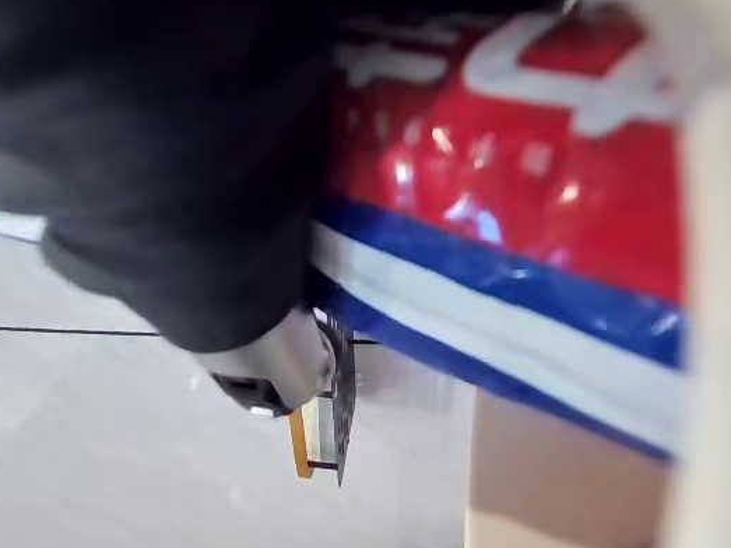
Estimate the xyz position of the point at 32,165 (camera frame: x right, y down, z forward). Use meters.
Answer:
(-0.040, -0.013, 0.048)

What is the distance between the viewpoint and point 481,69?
59 mm

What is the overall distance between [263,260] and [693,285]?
0.057 metres

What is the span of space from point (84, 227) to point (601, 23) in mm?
75

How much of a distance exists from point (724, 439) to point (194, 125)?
72mm

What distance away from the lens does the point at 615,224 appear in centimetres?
5.4

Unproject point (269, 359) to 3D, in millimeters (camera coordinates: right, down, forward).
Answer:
(-23, 20, 98)

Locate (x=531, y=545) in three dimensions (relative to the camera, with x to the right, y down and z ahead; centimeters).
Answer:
(2.9, 4.8, 7.8)

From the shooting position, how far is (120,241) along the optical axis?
58 millimetres

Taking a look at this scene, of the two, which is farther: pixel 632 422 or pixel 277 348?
pixel 277 348

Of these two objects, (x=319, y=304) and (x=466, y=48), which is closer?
(x=466, y=48)

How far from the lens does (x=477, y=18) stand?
0.063 m

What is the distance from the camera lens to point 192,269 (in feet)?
0.214

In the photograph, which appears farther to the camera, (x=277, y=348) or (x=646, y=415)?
(x=277, y=348)

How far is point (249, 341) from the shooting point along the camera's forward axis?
0.293ft

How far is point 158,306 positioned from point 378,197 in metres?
0.045

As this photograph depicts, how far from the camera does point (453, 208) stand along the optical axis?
0.062 meters

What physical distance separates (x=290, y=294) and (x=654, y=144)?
0.061m

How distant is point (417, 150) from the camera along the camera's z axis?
63 millimetres

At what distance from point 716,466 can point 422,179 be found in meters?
0.051

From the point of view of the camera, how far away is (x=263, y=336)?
90mm
